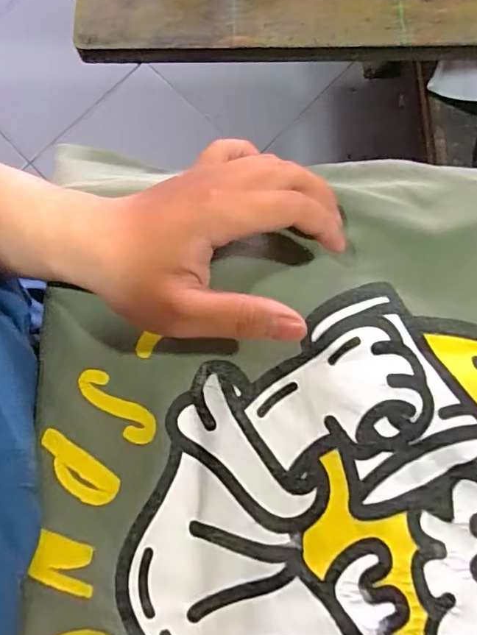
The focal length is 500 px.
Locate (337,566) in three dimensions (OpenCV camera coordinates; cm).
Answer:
(4.3, 10.8, 26.7)

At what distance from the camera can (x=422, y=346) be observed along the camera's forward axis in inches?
10.62

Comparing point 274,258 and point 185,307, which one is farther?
point 274,258

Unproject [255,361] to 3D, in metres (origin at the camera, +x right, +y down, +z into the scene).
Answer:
(0.007, 0.018, 0.265)

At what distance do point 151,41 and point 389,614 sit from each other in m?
0.316

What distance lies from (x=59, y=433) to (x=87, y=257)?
3.71 inches

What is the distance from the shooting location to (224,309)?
0.689 ft

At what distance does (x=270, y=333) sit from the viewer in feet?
0.711

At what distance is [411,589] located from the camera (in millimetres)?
268

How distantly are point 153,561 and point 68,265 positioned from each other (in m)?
0.141

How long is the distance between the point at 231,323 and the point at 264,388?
6.5 cm

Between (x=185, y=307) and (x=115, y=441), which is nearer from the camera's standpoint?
(x=185, y=307)

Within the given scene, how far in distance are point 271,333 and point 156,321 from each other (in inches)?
1.92

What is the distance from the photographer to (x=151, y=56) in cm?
27.7

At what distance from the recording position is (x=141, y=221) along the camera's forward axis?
21.2 centimetres

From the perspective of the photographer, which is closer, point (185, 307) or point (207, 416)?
point (185, 307)

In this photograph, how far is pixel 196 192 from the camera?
21.1 cm

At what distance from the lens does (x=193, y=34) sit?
27.0cm

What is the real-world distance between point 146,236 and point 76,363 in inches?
3.48

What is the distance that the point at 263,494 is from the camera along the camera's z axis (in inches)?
10.41

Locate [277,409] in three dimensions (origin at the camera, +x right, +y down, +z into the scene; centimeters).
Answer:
(1.8, 4.1, 26.6)
